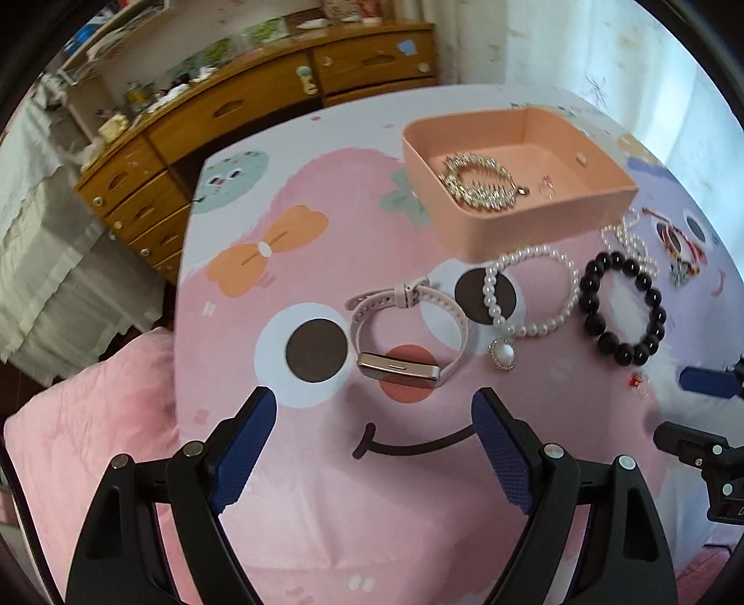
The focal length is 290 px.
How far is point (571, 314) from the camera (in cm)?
15.5
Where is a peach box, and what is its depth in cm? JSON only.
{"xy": [530, 141], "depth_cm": 22.7}
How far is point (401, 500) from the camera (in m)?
0.129
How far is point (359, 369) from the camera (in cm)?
15.1
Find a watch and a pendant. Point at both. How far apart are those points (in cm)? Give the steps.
Watch: pixel (375, 366), depth ≈ 14.2 cm
Pendant: pixel (502, 349), depth ≈ 15.2 cm
Offset across the image ≈ 7.3 cm
Depth offset = 15.2 - 14.2 = 1.0 cm
Straight-line distance = √(offset across the image² + depth offset²) = √(7.3² + 1.0²) = 7.4 cm
